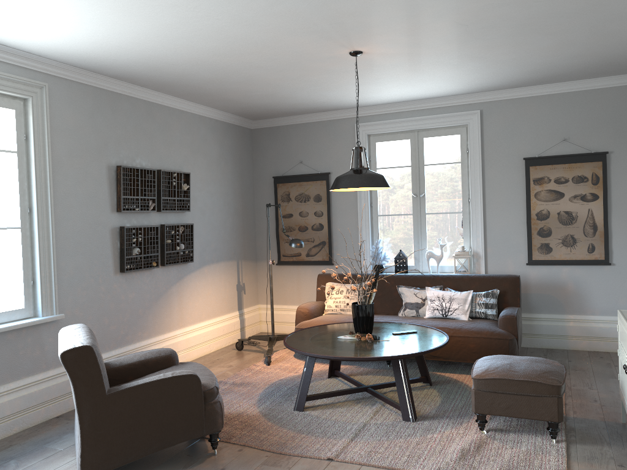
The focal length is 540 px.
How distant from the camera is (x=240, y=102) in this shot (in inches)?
232

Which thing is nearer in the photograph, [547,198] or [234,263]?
[547,198]

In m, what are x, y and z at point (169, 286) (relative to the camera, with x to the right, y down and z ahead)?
(-1.46, 0.56, 5.49)

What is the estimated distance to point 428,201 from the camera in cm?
622

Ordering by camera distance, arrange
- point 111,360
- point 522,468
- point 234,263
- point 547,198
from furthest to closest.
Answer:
point 234,263 → point 547,198 → point 111,360 → point 522,468

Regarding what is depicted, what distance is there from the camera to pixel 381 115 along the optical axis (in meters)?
6.37

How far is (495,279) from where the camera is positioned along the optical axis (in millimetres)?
5345

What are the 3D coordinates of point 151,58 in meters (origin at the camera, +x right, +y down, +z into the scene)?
(-1.26, -1.35, 4.22)

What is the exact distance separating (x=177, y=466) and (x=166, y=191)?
2881 millimetres

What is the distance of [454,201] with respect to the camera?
610 cm

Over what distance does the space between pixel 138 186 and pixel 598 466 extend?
13.6ft

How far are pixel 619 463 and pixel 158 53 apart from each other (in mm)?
4070

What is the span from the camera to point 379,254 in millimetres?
6288

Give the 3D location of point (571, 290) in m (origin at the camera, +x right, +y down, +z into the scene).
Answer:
(2.67, 0.61, 5.61)

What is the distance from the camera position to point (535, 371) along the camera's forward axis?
3.42 metres

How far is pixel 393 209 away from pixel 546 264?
177 cm

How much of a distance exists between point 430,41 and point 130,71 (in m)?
2.46

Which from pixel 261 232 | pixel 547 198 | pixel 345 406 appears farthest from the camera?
pixel 261 232

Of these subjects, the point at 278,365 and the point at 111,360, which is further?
the point at 278,365

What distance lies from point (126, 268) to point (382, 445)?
9.08 feet

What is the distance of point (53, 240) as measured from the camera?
4.19 m

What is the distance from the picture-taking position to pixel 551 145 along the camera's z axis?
5.64 m

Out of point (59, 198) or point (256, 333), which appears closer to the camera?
point (59, 198)
